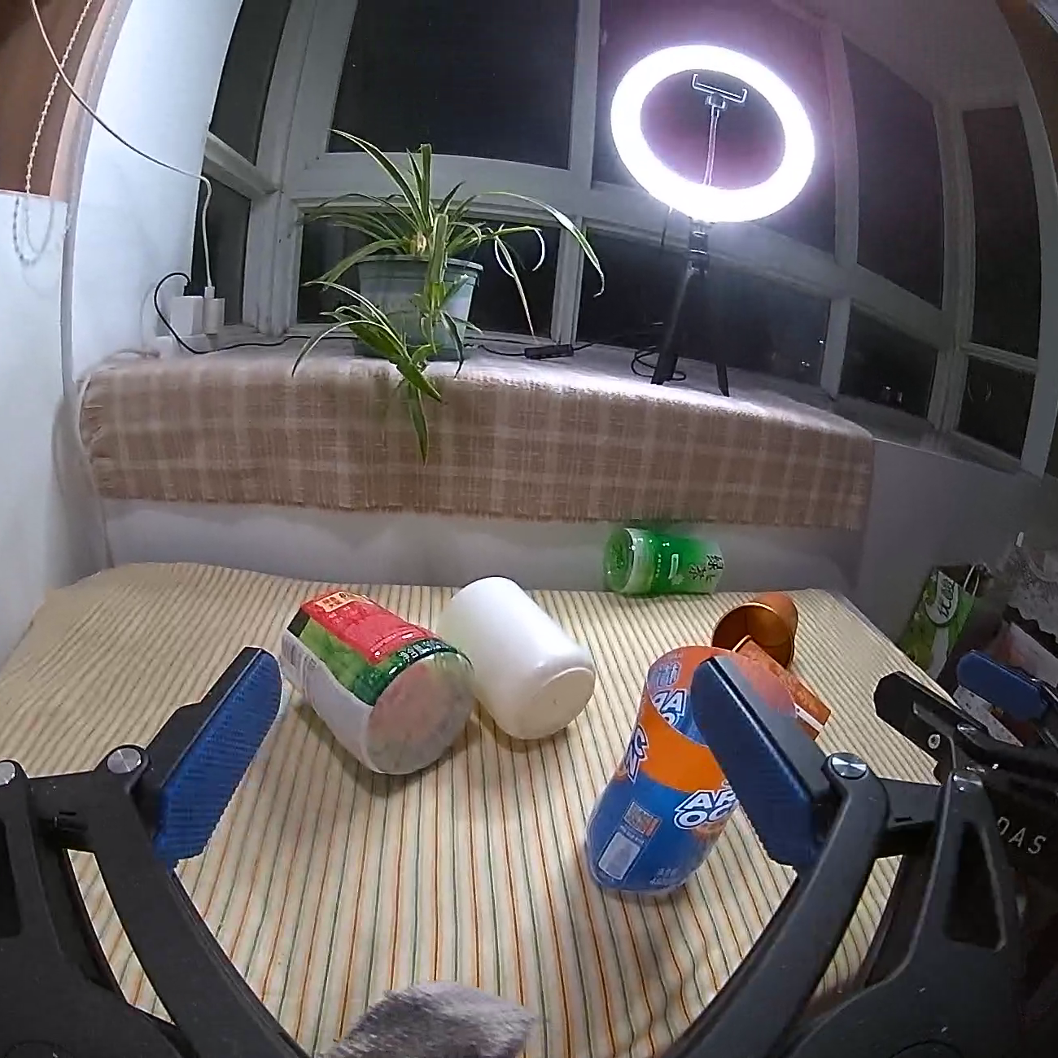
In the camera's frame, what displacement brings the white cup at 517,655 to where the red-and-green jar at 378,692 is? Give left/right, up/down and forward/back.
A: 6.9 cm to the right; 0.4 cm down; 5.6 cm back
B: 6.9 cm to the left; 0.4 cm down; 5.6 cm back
B

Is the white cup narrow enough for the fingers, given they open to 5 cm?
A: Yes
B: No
B

